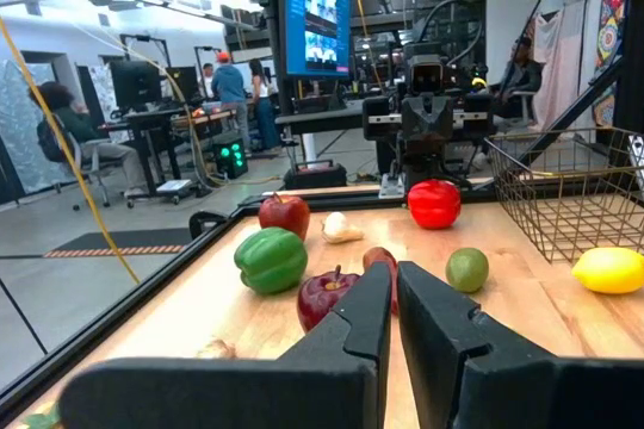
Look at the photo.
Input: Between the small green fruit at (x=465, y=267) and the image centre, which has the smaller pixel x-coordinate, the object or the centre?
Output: the centre
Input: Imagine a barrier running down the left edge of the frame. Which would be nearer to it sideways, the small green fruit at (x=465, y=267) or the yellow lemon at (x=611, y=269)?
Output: the small green fruit
